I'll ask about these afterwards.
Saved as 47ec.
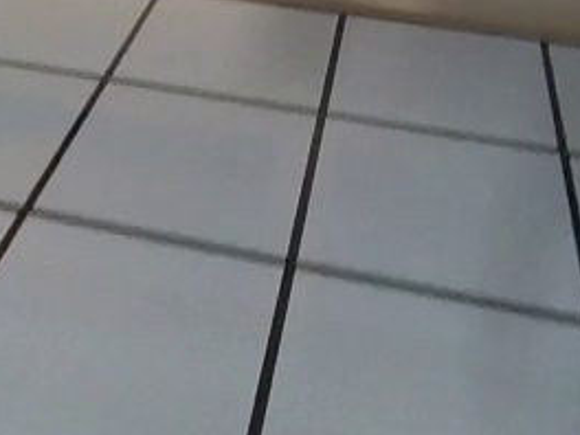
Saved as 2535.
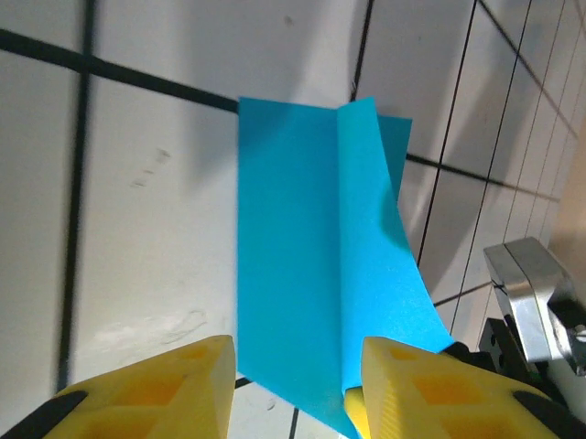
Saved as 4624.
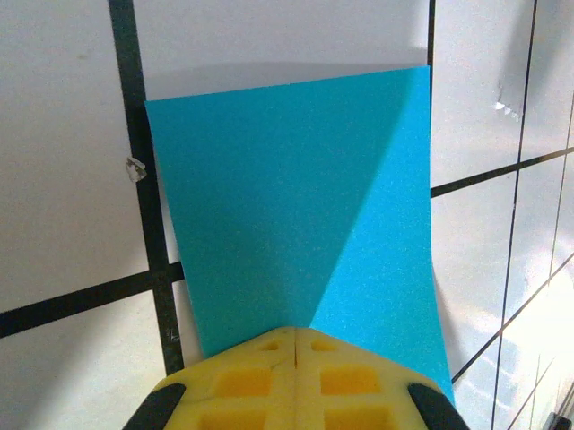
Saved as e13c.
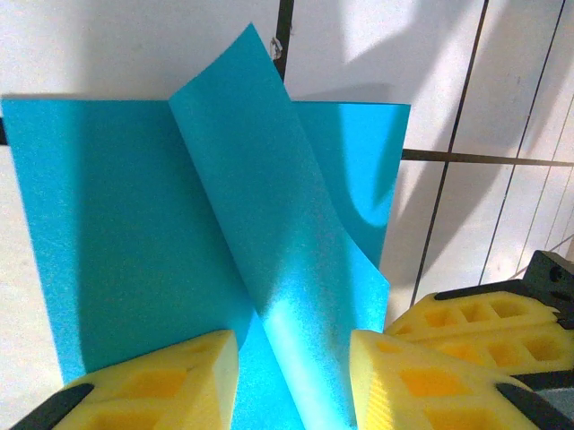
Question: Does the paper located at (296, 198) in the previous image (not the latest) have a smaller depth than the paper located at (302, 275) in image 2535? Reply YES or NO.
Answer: YES

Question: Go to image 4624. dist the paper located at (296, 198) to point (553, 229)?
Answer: 26.6 cm

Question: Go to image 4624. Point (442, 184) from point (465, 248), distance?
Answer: 4.2 cm

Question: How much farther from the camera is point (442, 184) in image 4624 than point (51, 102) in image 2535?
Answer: 6.0 cm

